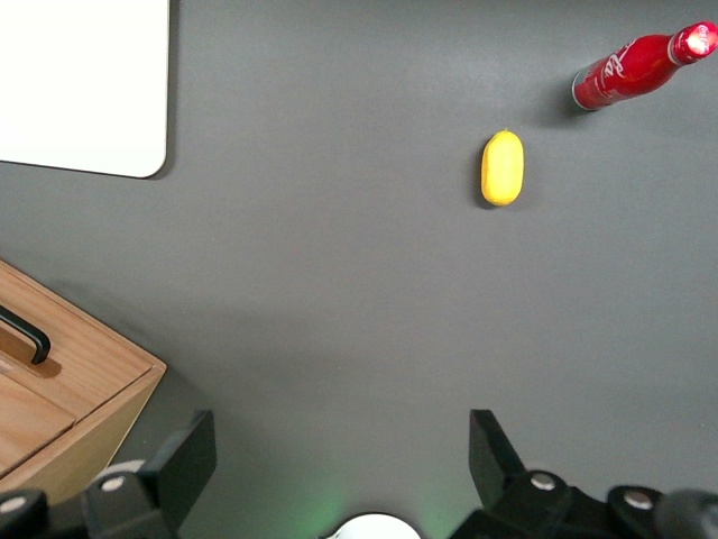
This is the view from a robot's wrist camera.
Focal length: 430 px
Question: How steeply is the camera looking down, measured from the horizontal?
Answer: 79 deg.

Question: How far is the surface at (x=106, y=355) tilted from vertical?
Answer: 2 deg.

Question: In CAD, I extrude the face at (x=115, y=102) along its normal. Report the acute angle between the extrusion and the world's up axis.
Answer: 0 deg.

